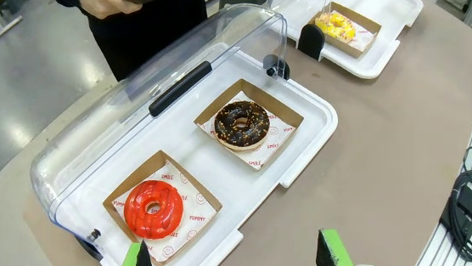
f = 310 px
1. Is the red donut at <155, 225>'s pixel column index in the image higher than the chocolate donut at <242, 122>'s?
no
2. If the image were flipped left-to-right, on which side of the chocolate donut at <242, 122> would the red donut at <155, 225> be, right or left?
right
